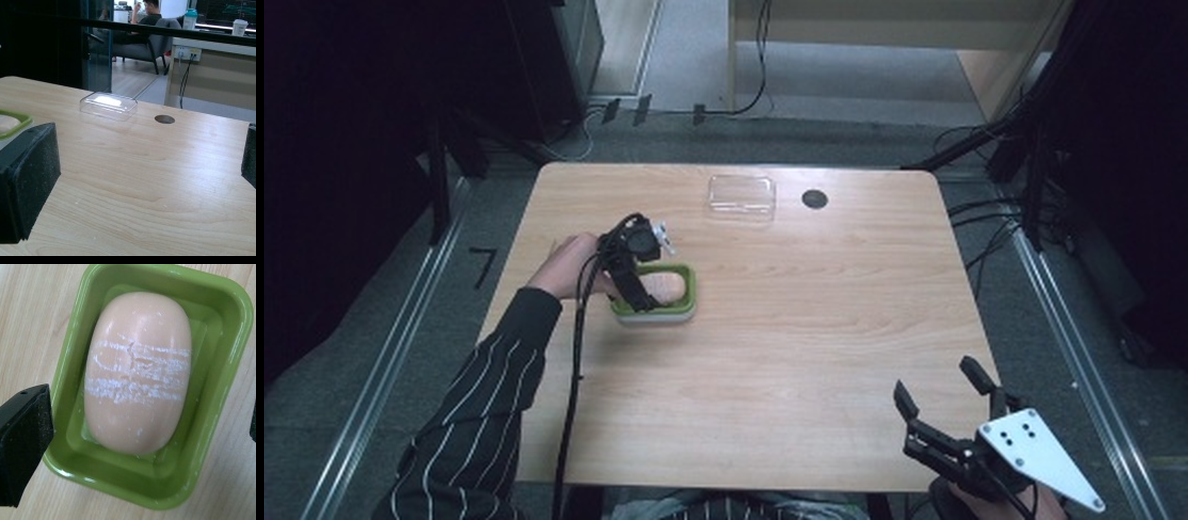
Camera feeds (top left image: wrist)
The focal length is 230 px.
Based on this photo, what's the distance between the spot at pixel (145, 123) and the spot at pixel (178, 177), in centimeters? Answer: Around 19.0 cm, point to point.
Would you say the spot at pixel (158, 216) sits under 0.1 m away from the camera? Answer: No.
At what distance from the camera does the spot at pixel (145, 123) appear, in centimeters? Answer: Its depth is about 52.4 cm.
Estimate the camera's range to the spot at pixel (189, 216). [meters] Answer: I'd say 0.294 m.
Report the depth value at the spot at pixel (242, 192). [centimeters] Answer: 33.5 cm or so.
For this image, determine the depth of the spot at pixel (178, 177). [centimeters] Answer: It's about 36.1 cm away.
